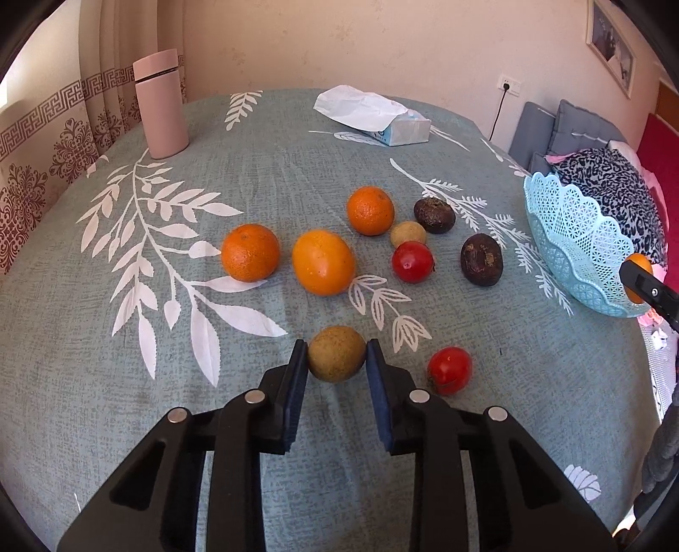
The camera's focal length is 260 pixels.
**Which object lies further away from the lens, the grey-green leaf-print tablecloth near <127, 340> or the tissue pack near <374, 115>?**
The tissue pack

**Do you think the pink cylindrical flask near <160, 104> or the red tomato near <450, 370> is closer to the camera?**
The red tomato

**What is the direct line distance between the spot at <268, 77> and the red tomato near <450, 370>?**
43.5 inches

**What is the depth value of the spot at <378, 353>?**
4.1 inches

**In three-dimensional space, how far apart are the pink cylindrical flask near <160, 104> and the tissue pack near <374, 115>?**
11.4 inches

